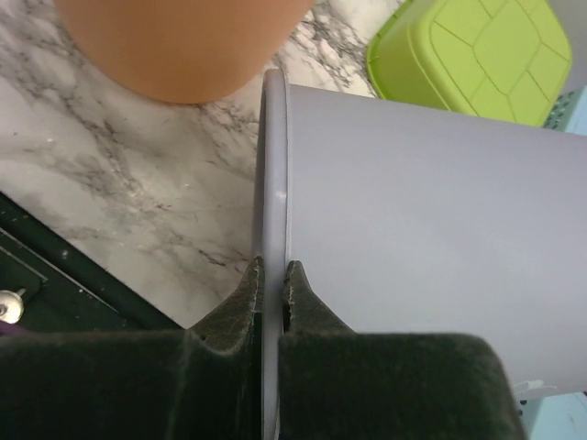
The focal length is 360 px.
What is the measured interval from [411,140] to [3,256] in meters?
0.323

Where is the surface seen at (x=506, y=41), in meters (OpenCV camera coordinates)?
(0.296, -0.255, 0.500)

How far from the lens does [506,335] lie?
0.163 m

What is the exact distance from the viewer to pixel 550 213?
16.6 cm

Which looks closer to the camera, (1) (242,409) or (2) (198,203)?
(1) (242,409)

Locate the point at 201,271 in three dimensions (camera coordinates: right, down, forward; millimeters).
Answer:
(-94, 49, 357)

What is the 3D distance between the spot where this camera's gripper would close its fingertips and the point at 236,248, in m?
0.233

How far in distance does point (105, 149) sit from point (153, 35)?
0.435 ft

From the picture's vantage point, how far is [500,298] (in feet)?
0.518

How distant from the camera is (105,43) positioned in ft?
0.915

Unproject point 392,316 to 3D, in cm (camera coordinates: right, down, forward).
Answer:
(4.0, 3.9, 14.9)

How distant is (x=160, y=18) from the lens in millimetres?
229

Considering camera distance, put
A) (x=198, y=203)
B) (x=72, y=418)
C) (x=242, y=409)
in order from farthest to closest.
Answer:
(x=198, y=203) > (x=242, y=409) > (x=72, y=418)

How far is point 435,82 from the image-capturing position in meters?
0.438

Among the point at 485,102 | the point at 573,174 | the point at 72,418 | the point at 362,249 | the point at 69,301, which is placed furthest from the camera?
the point at 485,102

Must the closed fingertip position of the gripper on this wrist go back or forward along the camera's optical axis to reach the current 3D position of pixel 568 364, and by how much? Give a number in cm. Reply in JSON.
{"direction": "forward", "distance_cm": 3.3}

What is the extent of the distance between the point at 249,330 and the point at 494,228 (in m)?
0.127

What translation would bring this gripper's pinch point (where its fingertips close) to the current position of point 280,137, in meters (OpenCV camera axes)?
(-0.001, -0.055, 0.000)

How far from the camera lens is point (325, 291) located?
146mm

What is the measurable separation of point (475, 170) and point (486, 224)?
2.6 cm

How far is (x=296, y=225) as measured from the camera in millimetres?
144

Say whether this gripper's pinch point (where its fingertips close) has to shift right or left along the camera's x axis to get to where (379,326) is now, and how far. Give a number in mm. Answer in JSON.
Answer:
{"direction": "right", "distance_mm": 40}

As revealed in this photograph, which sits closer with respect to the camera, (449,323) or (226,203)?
(449,323)

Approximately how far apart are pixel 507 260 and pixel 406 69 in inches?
14.27

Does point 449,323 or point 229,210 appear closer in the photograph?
point 449,323

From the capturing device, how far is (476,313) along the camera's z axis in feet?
0.513

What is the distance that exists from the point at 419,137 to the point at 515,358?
11.7 centimetres
